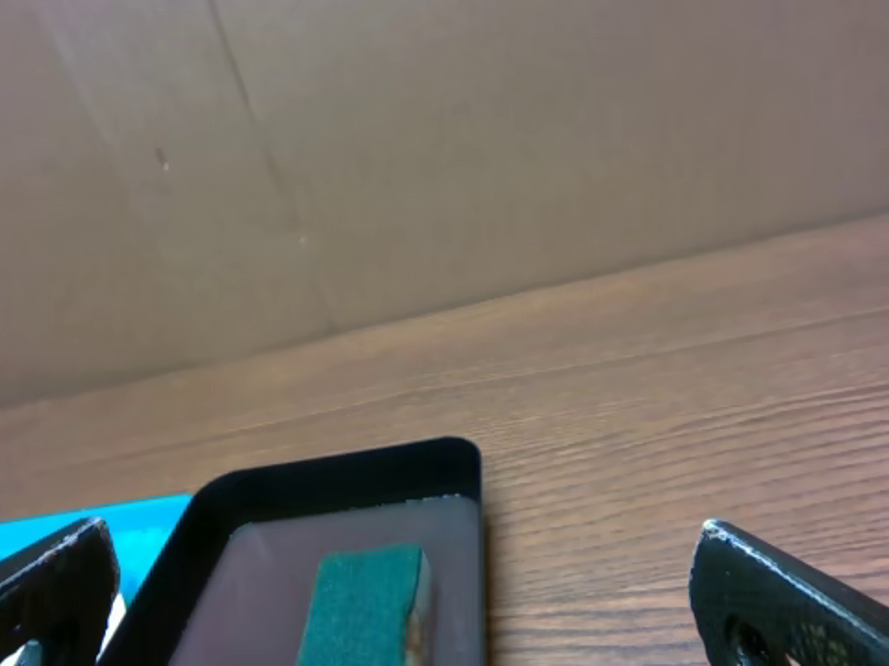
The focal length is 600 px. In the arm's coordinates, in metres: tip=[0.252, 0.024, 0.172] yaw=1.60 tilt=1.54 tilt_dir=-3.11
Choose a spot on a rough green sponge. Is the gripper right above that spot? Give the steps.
Rough green sponge: pixel (371, 602)
Where the gripper would land: below the image
Gap right in the image ≈ -0.058 m
Gap up in the image ≈ 0.126 m
Image right, in the arm's axes = (cos(yaw), sin(yaw)) = (cos(1.60), sin(1.60)) = (-0.029, 1.000)
Image up, in the arm's axes = (-sin(yaw), cos(yaw)) = (-1.000, -0.029)
Move = gap right × image right + gap up × image up = -0.058 × (-0.029, 1.000) + 0.126 × (-1.000, -0.029) = (-0.124, -0.062) m
Target = tip + move = (0.252, 0.024) + (-0.124, -0.062) = (0.128, -0.038) m
Length of the move = √((-0.124)² + (-0.062)²) = 0.139 m
Lined up (within 0.02 m)? 0.139 ≥ 0.02, so no
